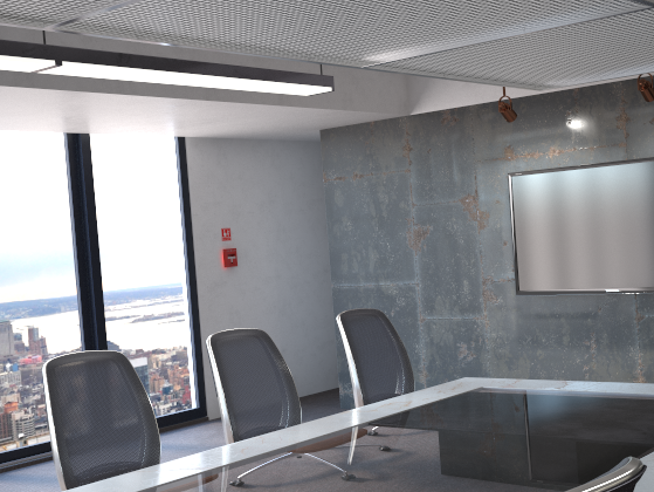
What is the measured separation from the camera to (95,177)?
338 inches

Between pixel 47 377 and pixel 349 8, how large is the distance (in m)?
1.92

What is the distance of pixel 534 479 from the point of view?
330cm

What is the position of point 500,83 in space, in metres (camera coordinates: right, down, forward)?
(0.90, -0.85, 5.44)

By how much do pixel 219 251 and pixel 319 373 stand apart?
184 centimetres

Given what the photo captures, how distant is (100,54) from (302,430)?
2043mm

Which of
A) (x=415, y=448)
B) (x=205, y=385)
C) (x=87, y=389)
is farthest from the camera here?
(x=205, y=385)

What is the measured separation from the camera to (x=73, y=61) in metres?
4.87

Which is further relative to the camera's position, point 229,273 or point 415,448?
point 229,273

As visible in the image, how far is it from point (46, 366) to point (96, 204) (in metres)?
4.51

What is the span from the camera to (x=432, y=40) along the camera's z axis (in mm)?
4130

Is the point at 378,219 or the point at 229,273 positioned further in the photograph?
the point at 229,273

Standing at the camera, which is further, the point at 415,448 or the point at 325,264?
the point at 325,264

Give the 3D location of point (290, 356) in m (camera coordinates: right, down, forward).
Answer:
(-0.36, 1.10, 10.24)

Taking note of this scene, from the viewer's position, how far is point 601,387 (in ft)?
16.3

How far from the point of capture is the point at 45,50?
4.75 meters

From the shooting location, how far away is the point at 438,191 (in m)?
8.64

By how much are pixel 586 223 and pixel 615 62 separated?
107 inches

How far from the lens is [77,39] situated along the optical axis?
6197mm

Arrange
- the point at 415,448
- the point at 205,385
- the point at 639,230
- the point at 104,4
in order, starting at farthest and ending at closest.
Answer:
the point at 205,385
the point at 639,230
the point at 415,448
the point at 104,4

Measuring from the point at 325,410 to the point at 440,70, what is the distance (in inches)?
199

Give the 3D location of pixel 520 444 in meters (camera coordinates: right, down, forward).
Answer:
(0.72, 0.74, 3.84)

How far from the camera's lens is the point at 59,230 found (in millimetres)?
8351
